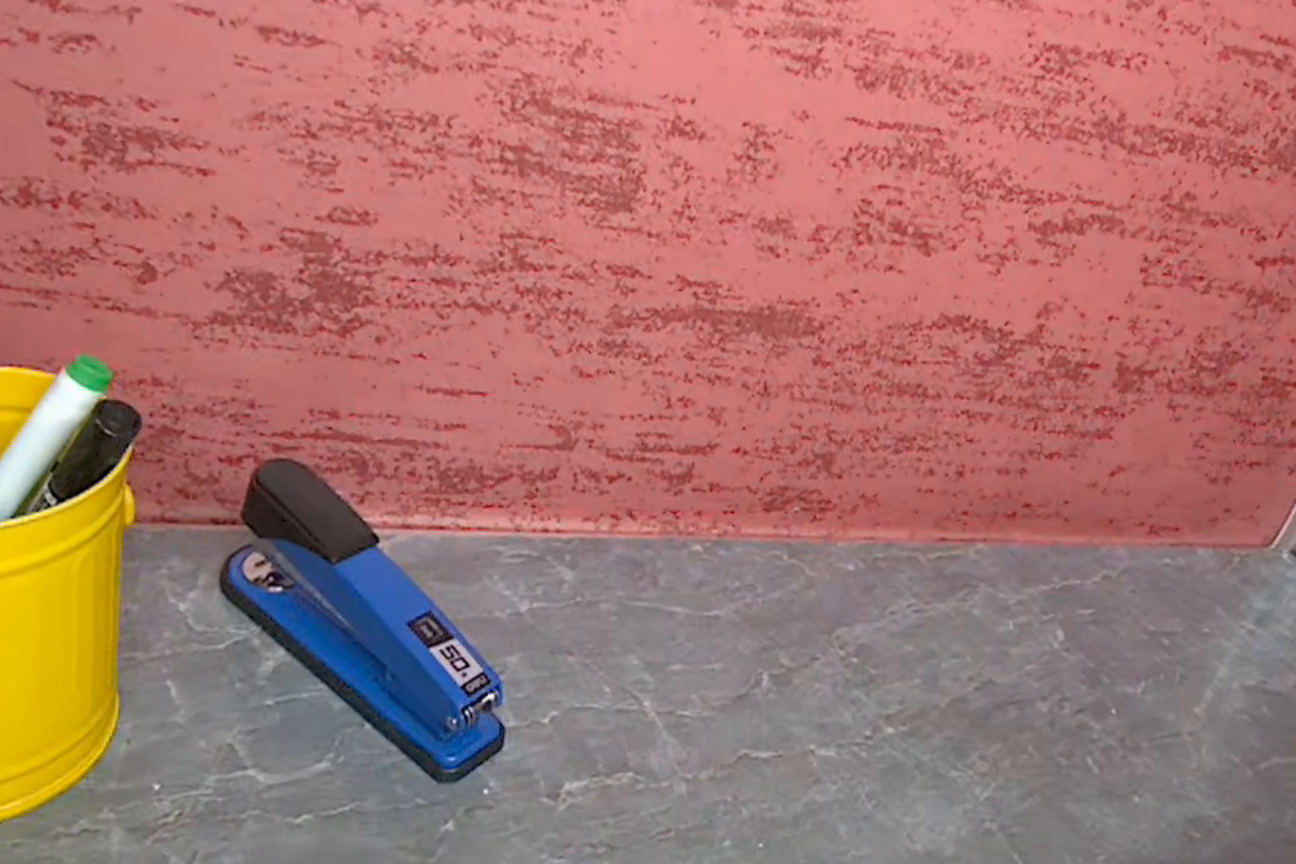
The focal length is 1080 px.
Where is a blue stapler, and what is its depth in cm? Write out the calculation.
Location: (311, 581)
Opposite edges: (243, 510), (503, 740)
Span in pixels = sqrt((503 - 243)^2 + (740 - 510)^2) = 347 px
Actual span: about 14.7 cm
Distance from the camera = focal length * actual span / span in pixels = 1080 * 14.7 / 347 = 45.8 cm
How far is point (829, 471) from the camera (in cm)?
67.2
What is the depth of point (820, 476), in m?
0.67
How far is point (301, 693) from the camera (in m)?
0.45
